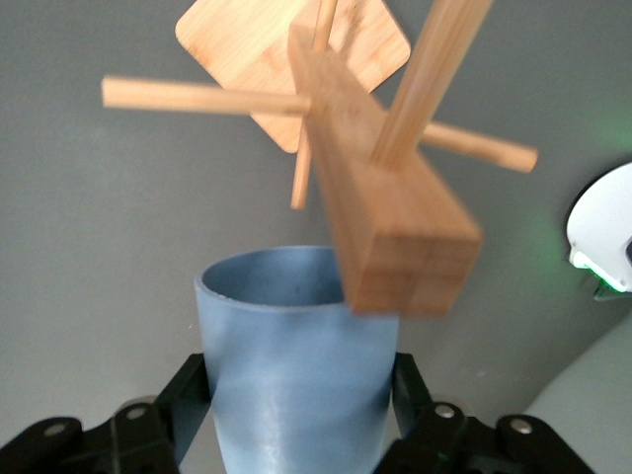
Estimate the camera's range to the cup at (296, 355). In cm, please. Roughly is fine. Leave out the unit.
11
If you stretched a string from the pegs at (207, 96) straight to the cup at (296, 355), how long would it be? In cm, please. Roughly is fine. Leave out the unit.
11
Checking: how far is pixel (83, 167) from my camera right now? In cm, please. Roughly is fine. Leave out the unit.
41
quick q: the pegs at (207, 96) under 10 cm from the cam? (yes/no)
No
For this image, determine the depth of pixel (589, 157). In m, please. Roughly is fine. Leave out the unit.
0.46
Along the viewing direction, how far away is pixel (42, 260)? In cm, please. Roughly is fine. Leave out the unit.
47
